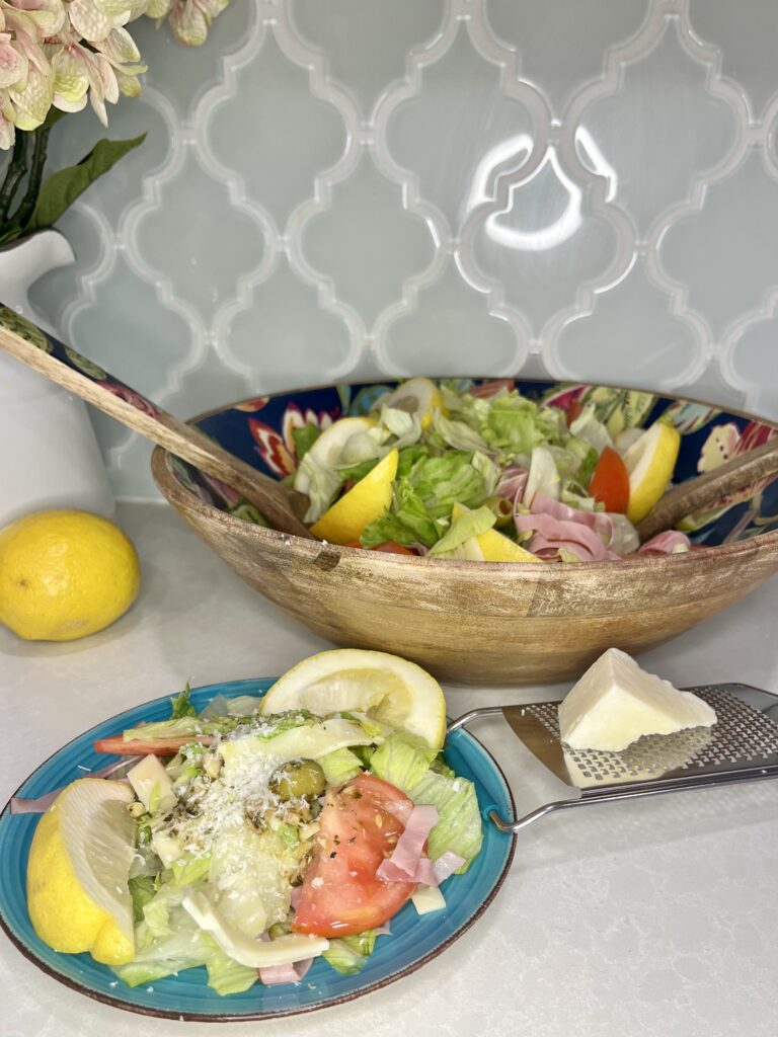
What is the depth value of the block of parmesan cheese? around 60.7 cm
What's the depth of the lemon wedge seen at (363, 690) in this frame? around 63.3 cm
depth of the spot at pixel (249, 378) around 90.7 cm
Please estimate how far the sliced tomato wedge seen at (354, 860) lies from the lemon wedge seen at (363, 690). around 10.3 cm
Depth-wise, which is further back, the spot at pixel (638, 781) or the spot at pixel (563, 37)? the spot at pixel (563, 37)
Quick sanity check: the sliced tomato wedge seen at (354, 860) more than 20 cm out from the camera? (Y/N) Y
